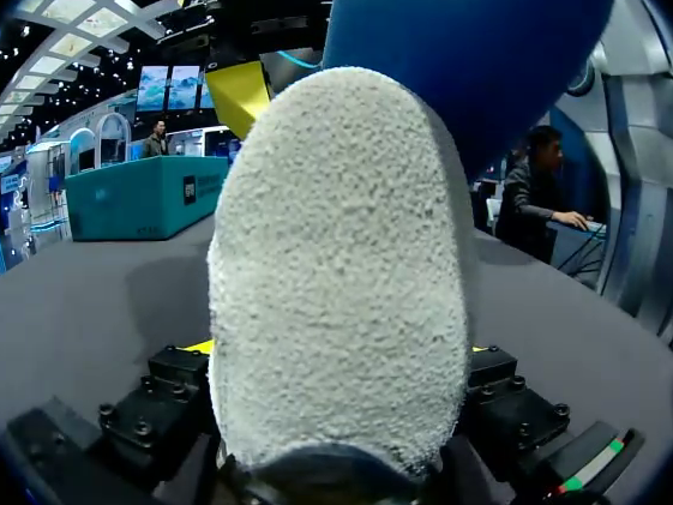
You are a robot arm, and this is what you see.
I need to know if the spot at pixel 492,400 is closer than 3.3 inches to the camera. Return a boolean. true
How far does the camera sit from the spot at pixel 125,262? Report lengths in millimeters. roughly 266 millimeters
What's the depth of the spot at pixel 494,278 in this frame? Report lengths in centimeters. roughly 26 centimeters
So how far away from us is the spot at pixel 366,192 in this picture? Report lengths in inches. roughly 2 inches
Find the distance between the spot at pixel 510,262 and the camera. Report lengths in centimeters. roughly 31 centimeters
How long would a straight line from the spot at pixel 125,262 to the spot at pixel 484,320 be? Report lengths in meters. roughly 0.43 meters
